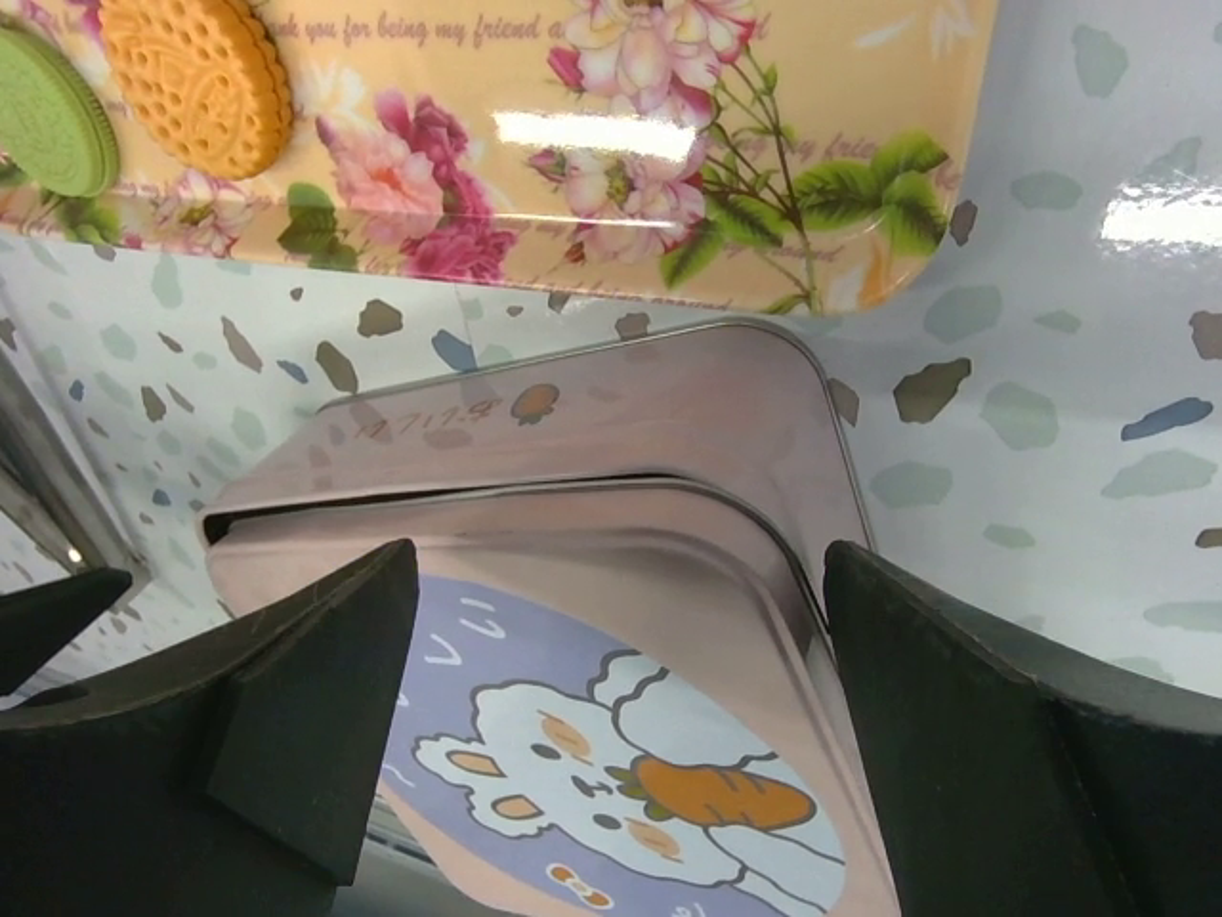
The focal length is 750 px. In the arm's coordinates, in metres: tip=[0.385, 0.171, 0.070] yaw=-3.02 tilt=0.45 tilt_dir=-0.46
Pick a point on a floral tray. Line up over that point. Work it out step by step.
Floral tray: at (718, 153)
Where the gripper would land: (618, 560)
Offset right in the picture ≈ 0.000 m
Offset up in the picture ≈ 0.064 m
Picture right, in the arm's axes = (cos(yaw), sin(yaw)) = (cos(-3.02), sin(-3.02)) = (-0.993, -0.121)
Picture up, in the arm's axes = (-sin(yaw), cos(yaw)) = (0.121, -0.993)
Move = offset right × picture right + offset up × picture up = 0.000 × (-0.993, -0.121) + 0.064 × (0.121, -0.993) = (0.008, -0.064) m
Goal = tip + move = (0.385, 0.171) + (0.008, -0.064) = (0.393, 0.107) m
Length of the move = √(0.008² + (-0.064)²) = 0.064 m
Lined up already (within 0.02 m)? 0.064 ≥ 0.02, so no
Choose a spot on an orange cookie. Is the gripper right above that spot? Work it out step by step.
Orange cookie: at (197, 67)
Where the gripper would land: (618, 560)
Offset right in the picture ≈ -0.122 m
Offset up in the picture ≈ 0.076 m
Picture right, in the arm's axes = (cos(yaw), sin(yaw)) = (cos(-3.02), sin(-3.02)) = (-0.993, -0.121)
Picture up, in the arm's axes = (-sin(yaw), cos(yaw)) = (0.121, -0.993)
Move = offset right × picture right + offset up × picture up = -0.122 × (-0.993, -0.121) + 0.076 × (0.121, -0.993) = (0.130, -0.061) m
Goal = tip + move = (0.385, 0.171) + (0.130, -0.061) = (0.515, 0.110) m
Length of the move = √(0.130² + (-0.061)²) = 0.144 m
Lined up (within 0.02 m)? 0.144 ≥ 0.02, so no
